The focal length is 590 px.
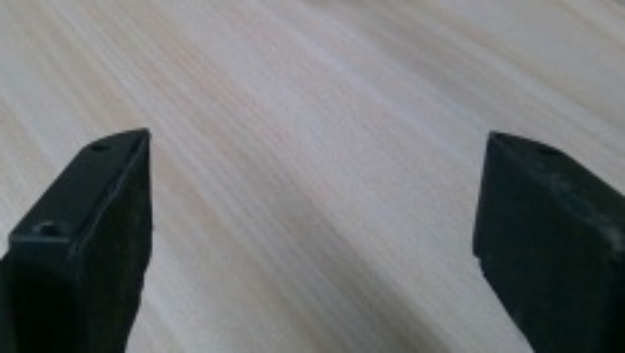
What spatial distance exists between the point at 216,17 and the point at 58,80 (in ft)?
0.180

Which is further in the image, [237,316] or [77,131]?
[77,131]

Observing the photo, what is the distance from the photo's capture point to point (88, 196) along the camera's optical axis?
2.96 inches

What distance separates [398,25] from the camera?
0.179m

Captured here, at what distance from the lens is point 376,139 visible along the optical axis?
6.50 inches

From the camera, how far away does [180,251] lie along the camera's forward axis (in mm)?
158

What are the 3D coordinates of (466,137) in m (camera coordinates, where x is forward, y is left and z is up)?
(0.164, -0.041, 0.011)

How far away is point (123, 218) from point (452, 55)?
120 mm

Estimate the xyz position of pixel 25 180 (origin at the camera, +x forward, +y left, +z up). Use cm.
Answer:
(16.9, 8.6, -0.1)

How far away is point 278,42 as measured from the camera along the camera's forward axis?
0.180 m

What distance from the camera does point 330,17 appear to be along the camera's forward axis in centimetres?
18.2

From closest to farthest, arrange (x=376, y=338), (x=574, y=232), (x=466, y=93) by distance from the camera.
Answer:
(x=574, y=232) → (x=376, y=338) → (x=466, y=93)

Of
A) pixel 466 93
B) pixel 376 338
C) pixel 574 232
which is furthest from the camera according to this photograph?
pixel 466 93

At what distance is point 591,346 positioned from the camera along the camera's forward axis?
0.077m

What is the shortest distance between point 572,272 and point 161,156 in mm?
119

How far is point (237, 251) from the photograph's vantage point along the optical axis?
157 mm

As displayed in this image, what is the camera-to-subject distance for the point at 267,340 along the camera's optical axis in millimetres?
148

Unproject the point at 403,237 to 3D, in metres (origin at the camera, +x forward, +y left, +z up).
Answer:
(0.155, -0.023, -0.015)

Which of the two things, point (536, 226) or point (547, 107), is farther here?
point (547, 107)

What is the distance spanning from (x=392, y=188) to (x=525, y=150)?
6.7 cm

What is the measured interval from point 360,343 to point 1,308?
0.324 ft

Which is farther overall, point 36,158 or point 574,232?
point 36,158

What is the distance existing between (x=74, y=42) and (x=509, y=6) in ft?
0.452
